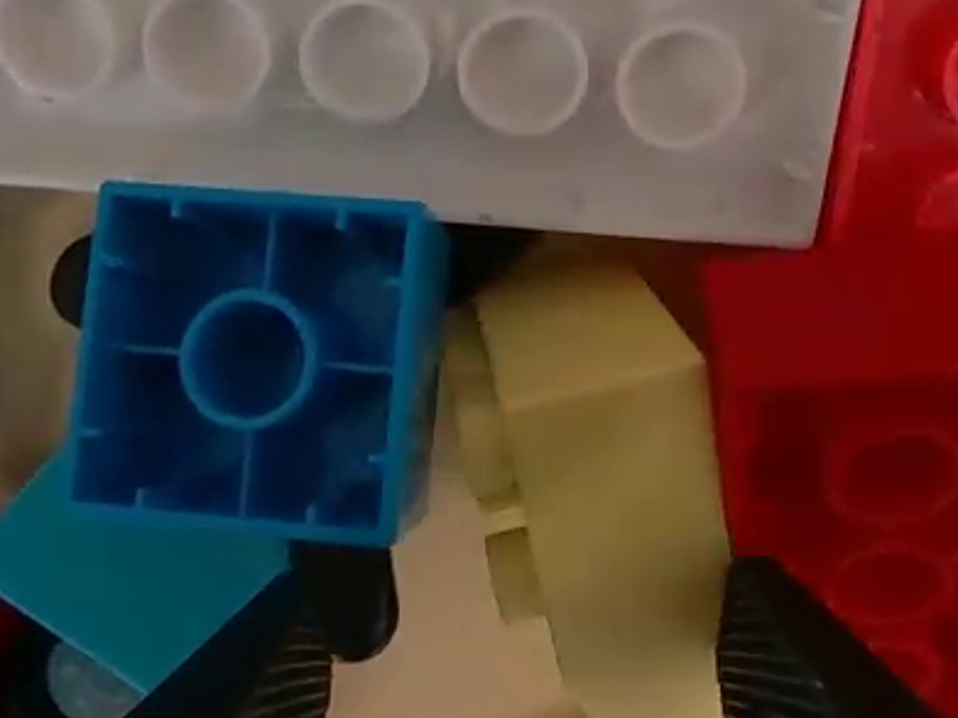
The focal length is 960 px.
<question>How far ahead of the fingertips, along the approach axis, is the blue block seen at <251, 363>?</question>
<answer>0.8 cm.</answer>
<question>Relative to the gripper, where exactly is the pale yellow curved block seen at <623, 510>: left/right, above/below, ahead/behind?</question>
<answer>0.9 cm right, then 1.3 cm up, then 0.0 cm forward.</answer>
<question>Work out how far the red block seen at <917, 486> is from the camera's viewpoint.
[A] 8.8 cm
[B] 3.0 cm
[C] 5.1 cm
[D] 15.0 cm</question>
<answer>[A] 8.8 cm</answer>
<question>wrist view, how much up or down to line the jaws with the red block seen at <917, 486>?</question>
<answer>1.6 cm up.</answer>
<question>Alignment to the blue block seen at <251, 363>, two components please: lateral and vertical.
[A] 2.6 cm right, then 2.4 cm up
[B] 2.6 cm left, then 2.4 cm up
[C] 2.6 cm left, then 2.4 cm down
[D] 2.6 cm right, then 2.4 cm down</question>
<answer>[B] 2.6 cm left, then 2.4 cm up</answer>
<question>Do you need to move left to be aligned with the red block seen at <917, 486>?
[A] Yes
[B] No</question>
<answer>[B] No</answer>
